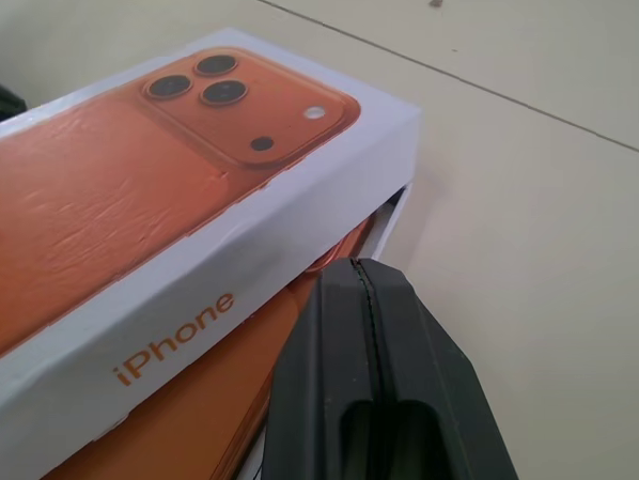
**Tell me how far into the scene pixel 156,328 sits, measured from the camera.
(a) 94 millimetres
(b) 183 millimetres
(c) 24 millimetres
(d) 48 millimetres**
(a) 94 millimetres

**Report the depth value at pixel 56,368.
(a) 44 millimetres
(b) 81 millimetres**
(b) 81 millimetres

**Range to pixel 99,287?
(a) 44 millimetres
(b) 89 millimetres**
(b) 89 millimetres

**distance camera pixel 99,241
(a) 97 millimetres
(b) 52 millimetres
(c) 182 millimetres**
(a) 97 millimetres

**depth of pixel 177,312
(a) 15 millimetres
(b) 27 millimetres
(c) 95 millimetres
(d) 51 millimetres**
(c) 95 millimetres

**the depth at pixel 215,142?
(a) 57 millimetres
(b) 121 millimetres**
(b) 121 millimetres

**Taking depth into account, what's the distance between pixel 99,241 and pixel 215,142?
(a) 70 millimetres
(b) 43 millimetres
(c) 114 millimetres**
(b) 43 millimetres

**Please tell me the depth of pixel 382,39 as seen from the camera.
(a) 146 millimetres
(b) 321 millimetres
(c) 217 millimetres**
(c) 217 millimetres

